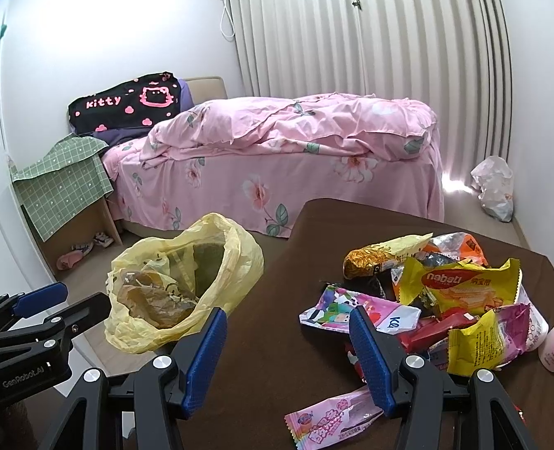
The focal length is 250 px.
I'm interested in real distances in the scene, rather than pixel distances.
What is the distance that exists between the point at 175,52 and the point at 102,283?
2103mm

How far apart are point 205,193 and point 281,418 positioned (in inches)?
33.48

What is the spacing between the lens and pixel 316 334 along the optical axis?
234 mm

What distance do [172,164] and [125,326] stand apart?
0.843 meters

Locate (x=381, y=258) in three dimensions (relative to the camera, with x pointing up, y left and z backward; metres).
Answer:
(-0.038, -0.124, -0.282)

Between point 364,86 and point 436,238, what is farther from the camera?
point 364,86

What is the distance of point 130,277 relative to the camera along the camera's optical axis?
0.333 meters

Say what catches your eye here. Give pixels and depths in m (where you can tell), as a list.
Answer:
- white plastic bag [494,186]: 1.270 m
- green-cloth side table [65,186]
- pink wrapper [333,421]: 0.142 m
- brown table [246,404]: 0.172 m

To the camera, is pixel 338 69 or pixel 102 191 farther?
pixel 338 69

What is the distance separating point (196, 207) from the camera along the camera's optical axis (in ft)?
3.256

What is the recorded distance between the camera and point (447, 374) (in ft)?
0.204

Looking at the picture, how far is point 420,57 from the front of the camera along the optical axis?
5.113 ft

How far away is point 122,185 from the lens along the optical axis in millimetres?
1364

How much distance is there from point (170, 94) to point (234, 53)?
1146 mm

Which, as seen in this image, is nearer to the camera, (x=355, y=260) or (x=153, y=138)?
(x=355, y=260)

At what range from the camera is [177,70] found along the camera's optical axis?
1.976 m

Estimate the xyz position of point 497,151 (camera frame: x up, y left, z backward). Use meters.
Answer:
(0.690, -1.840, -1.489)

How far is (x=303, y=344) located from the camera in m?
0.225
